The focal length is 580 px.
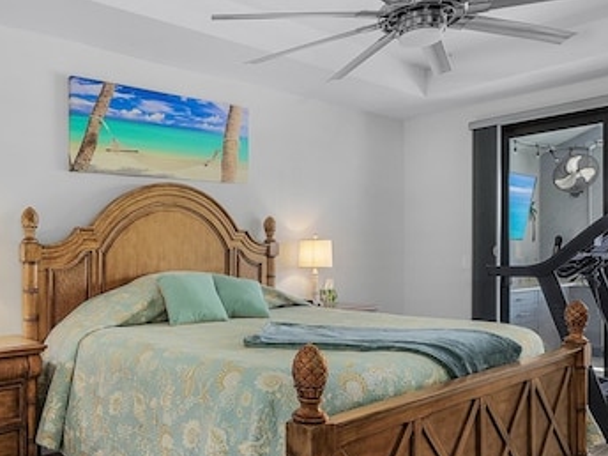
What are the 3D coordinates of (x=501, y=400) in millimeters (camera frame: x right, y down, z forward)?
(828, 744, 2590)

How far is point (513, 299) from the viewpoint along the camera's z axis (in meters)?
5.82

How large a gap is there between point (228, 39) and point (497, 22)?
1.72 metres

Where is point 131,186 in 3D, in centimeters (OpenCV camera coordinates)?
(-123, -29, 399)

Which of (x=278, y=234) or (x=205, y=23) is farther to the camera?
(x=278, y=234)

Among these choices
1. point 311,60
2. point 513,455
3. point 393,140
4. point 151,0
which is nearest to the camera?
point 513,455

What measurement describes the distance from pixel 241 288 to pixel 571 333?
6.31ft

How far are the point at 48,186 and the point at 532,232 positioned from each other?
4403 mm

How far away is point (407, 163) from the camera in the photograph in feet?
21.1

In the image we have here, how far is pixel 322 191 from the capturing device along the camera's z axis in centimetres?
548

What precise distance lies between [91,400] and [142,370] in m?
0.50

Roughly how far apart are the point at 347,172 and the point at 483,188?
127 centimetres

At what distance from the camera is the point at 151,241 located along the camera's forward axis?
3974 mm

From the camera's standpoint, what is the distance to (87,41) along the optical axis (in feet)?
12.3

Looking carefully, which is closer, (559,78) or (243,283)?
(243,283)

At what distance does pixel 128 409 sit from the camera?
2.46 meters

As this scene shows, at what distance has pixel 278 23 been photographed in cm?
418

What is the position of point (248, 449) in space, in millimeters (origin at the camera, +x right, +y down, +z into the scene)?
(-180, 708, 1798)

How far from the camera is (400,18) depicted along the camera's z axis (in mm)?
2668

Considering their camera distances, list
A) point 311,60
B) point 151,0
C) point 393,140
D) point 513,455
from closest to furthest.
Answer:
point 513,455, point 151,0, point 311,60, point 393,140

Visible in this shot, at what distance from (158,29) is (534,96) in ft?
11.5

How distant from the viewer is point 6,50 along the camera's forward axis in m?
3.41
